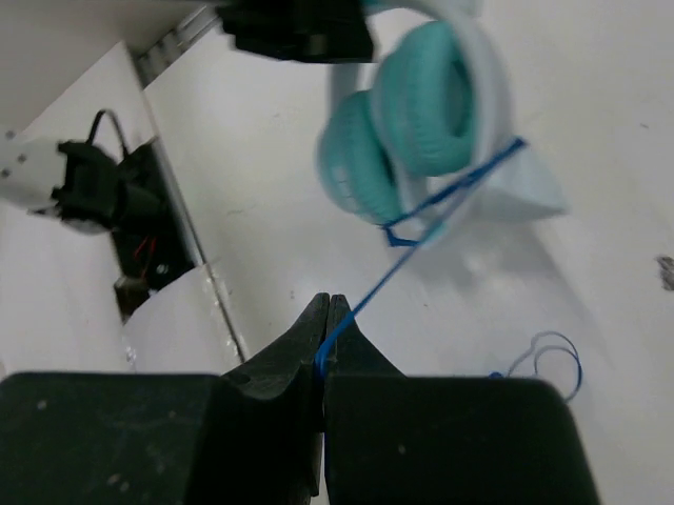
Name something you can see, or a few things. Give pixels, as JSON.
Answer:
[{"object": "thin blue cord", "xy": [442, 194]}]

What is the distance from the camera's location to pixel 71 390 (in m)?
0.03

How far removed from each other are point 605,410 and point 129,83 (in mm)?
698

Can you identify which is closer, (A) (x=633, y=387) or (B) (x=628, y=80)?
(A) (x=633, y=387)

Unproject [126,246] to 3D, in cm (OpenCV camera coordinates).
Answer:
(-29.1, -0.4, 54.5)

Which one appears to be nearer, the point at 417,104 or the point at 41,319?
the point at 417,104

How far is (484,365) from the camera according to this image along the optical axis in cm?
36.4

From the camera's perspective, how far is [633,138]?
34.8 cm

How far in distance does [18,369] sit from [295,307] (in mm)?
465

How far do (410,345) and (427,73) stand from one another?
254 millimetres

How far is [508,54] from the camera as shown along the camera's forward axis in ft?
1.32

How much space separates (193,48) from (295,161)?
25.4 cm

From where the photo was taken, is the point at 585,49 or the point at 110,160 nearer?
the point at 585,49

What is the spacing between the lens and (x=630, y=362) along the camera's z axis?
32.4 cm

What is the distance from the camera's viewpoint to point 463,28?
21.7cm

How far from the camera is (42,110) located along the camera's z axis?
0.67 m

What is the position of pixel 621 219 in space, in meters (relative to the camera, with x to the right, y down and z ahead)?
(0.230, -0.025, 0.342)

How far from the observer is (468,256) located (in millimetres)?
385
